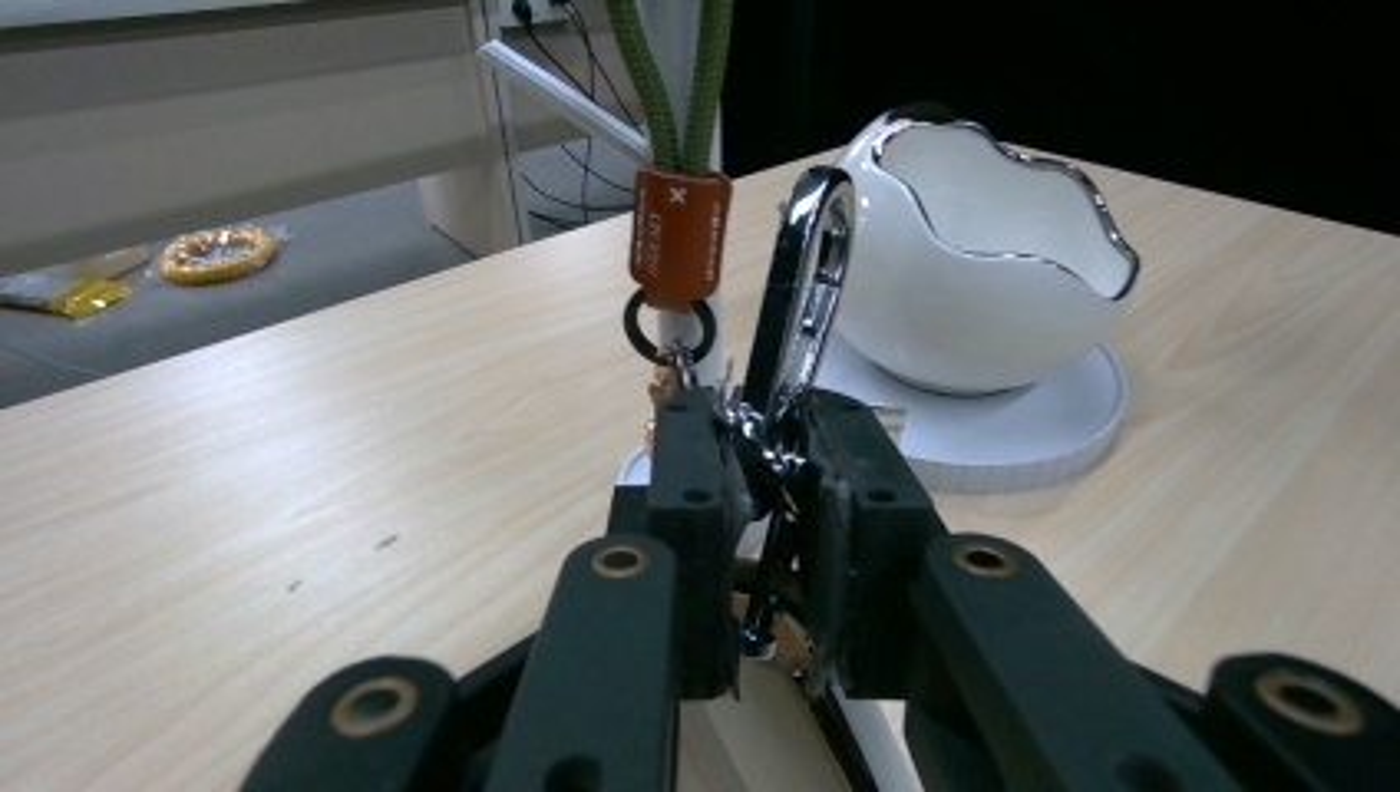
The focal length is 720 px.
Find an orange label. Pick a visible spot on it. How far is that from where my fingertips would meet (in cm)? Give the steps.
Where the fingertips would meet: at (761, 443), depth ≈ 11.4 cm
Orange label: at (675, 242), depth ≈ 18.4 cm
Ahead = object depth - fingertip depth = 18.4 - 11.4 = 7.0 cm
Right of the fingertips ≈ -1.6 cm
Down from the fingertips ≈ -4.7 cm
Distance = sqrt(ahead^2 + right^2 + down^2) = sqrt(7.0^2 + (-1.6)^2 + (-4.7)^2) = 8.6 cm
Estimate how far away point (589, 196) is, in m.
2.007
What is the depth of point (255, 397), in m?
0.342
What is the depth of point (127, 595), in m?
0.246
